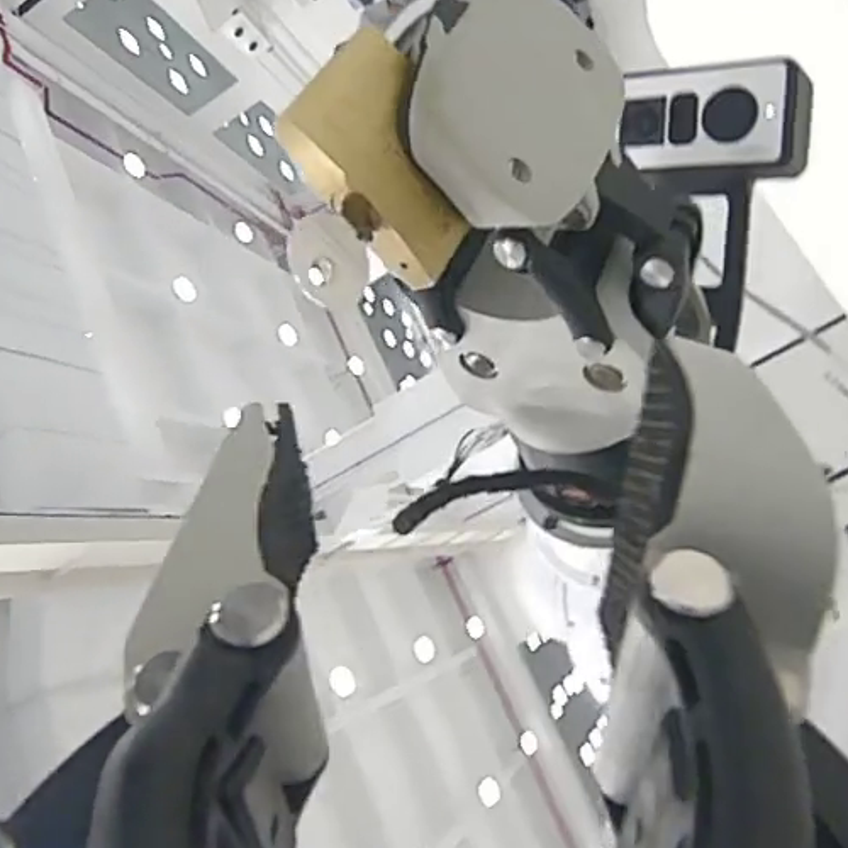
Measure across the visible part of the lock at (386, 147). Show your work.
Actual size ≈ 4.4 cm
Opposite edges: (315, 75), (467, 230)
Size in pixels = √((467 - 315)² + (230 - 75)²) = 217 px
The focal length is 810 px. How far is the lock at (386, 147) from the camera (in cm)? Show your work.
Depth = focal length × actual size / size in pixels = 810 × 4.4 / 217 = 16.4 cm
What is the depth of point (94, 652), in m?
3.57
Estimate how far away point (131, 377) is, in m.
4.70
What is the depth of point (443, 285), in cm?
21.6
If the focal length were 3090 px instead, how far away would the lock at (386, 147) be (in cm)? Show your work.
Depth = focal length × actual size / size in pixels = 3090 × 4.4 / 217 = 62.7 cm
